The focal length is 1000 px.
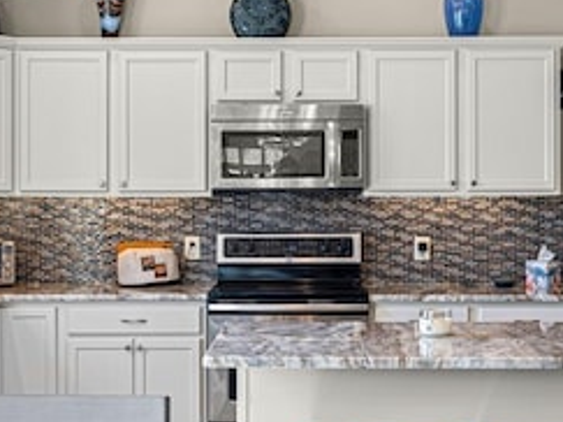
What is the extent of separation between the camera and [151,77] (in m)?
5.17

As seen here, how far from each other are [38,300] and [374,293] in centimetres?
164

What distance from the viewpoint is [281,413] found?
2916 millimetres

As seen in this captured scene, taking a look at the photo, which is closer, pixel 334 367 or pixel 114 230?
pixel 334 367

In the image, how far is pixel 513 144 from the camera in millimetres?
5110

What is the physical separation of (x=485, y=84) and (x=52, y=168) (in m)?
2.28

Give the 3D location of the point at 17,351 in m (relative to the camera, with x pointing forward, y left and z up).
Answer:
(4.84, 1.28, -0.68)

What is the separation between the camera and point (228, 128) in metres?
5.08

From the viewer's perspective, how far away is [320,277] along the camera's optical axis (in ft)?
17.1

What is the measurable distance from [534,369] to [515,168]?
2.49 m

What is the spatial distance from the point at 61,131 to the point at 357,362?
118 inches

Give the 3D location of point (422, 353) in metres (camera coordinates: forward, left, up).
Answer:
(2.71, -0.38, -0.39)

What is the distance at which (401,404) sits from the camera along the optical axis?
2903 mm

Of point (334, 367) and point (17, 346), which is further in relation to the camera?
point (17, 346)

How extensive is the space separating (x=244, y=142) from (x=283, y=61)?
469 millimetres

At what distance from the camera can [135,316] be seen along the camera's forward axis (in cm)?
486

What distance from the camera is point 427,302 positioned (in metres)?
4.78

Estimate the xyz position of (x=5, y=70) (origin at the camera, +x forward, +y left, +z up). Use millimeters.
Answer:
(5162, 1428, 726)

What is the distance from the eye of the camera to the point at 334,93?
5134 millimetres

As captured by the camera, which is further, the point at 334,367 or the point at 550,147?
the point at 550,147

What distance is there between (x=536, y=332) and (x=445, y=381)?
44 cm
